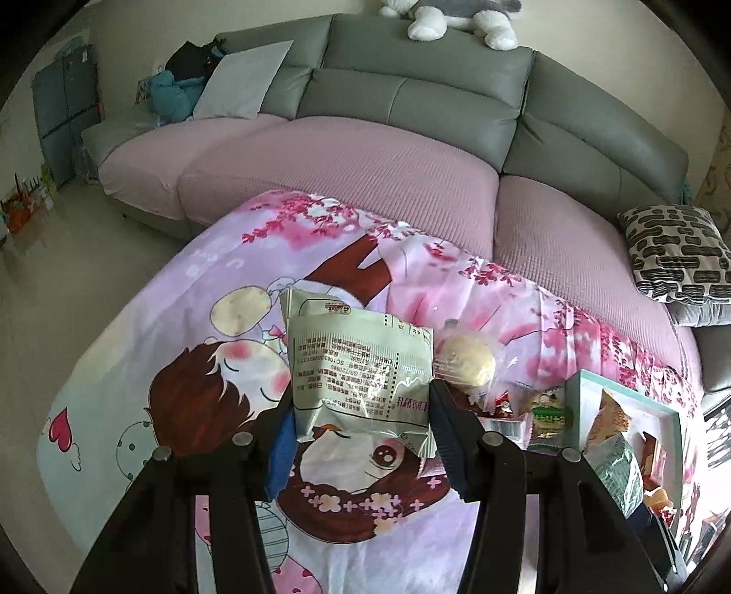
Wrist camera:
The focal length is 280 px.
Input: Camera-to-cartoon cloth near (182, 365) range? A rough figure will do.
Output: Approximately 23 cm.
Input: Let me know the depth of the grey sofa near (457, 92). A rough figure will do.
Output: About 68 cm.
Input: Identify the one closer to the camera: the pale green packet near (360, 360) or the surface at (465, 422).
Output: It looks like the surface at (465, 422) is nearer.
